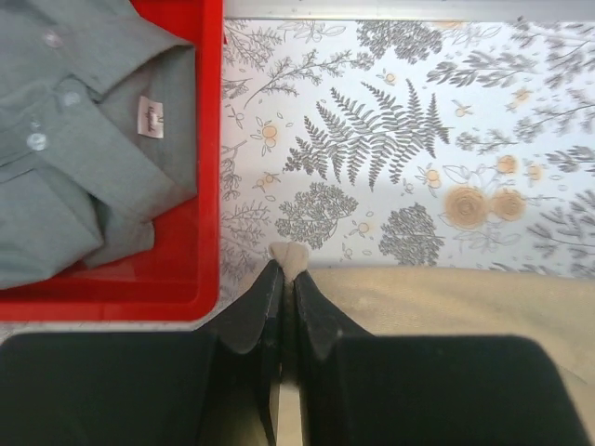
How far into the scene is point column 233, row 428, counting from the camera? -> Its depth is about 6.2 cm.
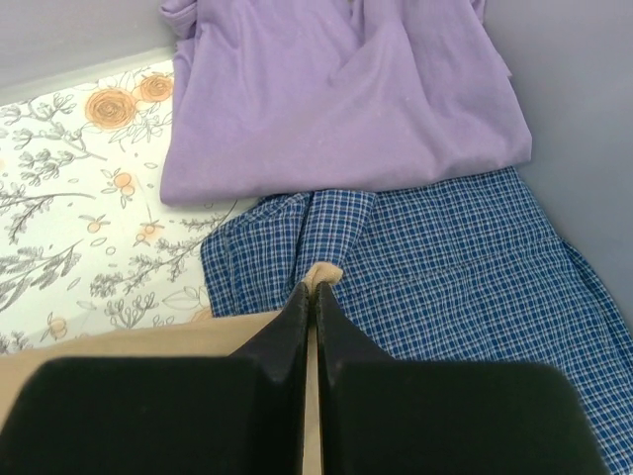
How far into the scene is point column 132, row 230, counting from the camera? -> Its depth is about 29.2 cm.
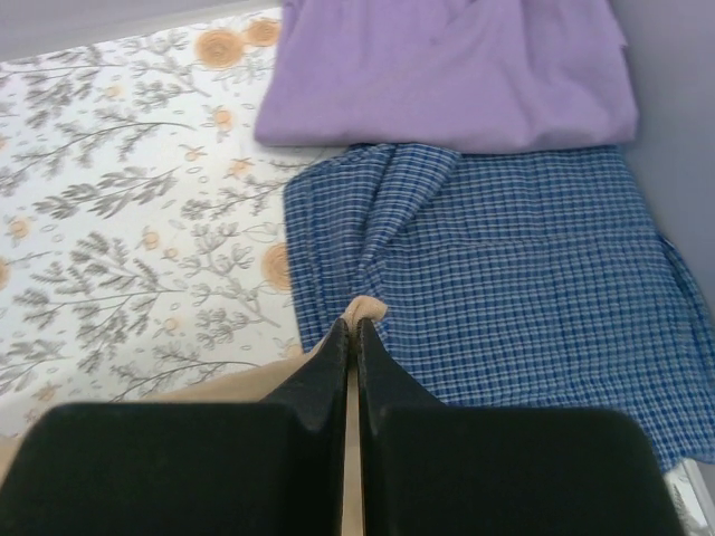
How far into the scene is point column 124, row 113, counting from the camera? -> Its depth is about 35.6 cm.
